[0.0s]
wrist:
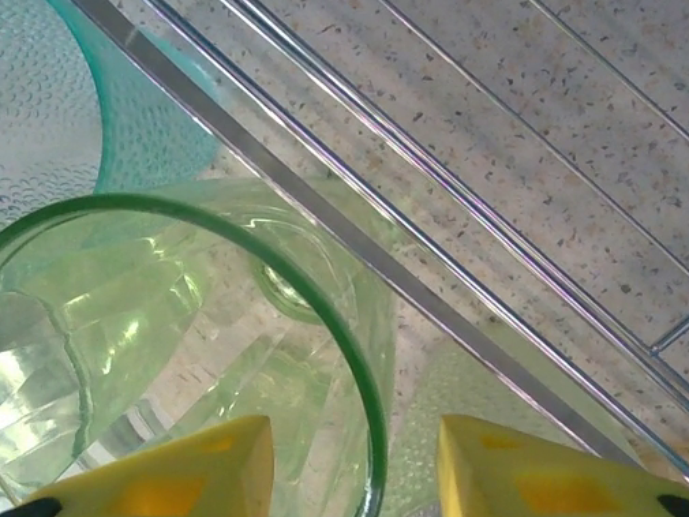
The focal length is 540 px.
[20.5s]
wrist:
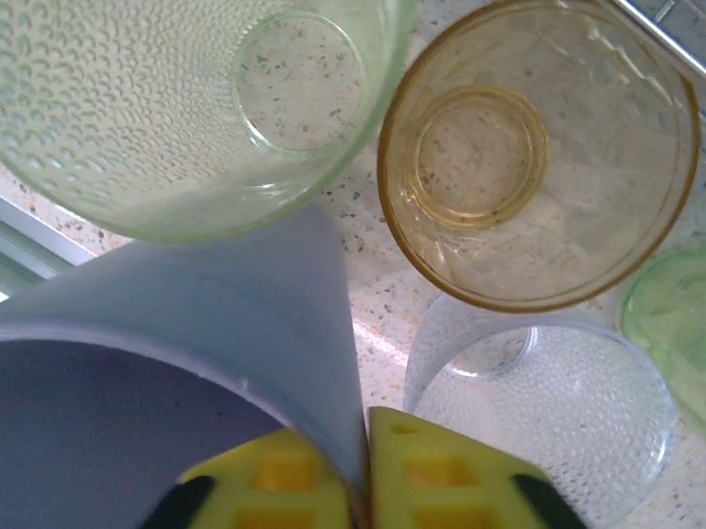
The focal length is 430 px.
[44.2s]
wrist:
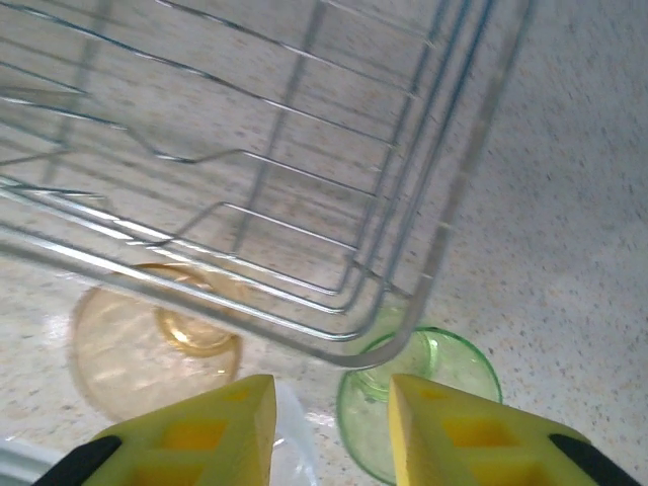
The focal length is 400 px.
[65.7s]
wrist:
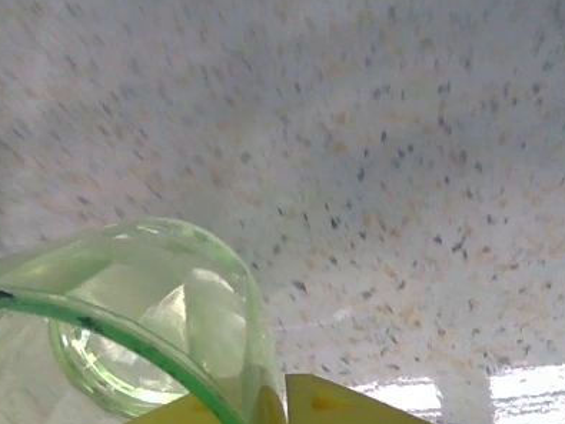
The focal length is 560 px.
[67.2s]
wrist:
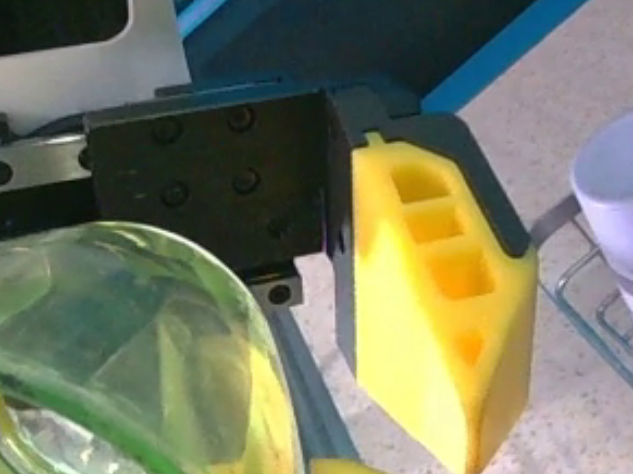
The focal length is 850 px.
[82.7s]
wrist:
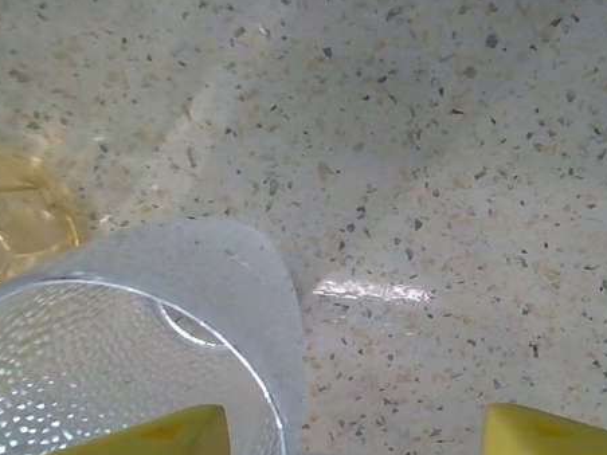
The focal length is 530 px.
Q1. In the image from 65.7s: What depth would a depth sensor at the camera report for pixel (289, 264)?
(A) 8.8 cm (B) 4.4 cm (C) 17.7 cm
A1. C

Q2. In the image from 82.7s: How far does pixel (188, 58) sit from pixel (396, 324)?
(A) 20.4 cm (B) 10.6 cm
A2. B

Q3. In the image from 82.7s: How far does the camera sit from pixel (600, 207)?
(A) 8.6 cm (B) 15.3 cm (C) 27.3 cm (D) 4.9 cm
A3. B

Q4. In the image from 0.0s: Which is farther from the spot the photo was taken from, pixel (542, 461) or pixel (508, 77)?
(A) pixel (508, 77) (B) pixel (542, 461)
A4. A

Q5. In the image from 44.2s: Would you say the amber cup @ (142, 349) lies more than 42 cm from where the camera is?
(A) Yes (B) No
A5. B

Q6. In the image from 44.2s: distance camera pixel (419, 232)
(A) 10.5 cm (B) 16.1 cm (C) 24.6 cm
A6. C

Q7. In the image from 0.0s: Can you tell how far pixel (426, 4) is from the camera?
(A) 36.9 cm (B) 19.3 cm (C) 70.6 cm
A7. B

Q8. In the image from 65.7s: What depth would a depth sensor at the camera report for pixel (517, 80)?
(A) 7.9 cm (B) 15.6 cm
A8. B

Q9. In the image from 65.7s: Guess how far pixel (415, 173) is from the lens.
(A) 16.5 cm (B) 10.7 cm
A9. A

